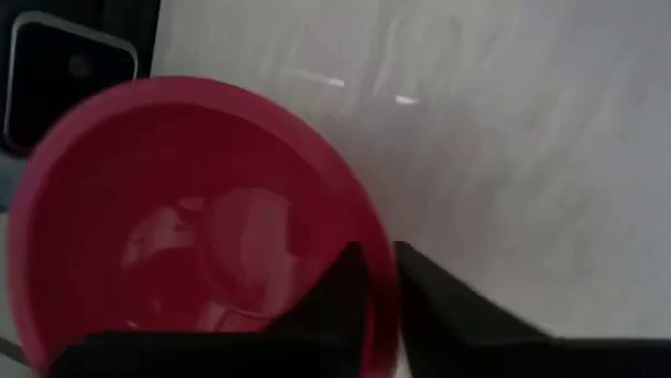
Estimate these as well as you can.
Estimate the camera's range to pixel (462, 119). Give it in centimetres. It's roughly 12.1 centimetres from the lens.
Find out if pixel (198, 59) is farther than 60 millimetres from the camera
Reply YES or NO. YES
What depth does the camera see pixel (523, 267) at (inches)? The depth is 4.7 inches.
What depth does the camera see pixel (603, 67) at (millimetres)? About 107 millimetres.
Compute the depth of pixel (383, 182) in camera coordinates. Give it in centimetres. The camera is 13.1 centimetres from pixel (383, 182).
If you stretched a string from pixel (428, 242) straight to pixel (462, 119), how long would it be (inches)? Somewhere around 1.7 inches.
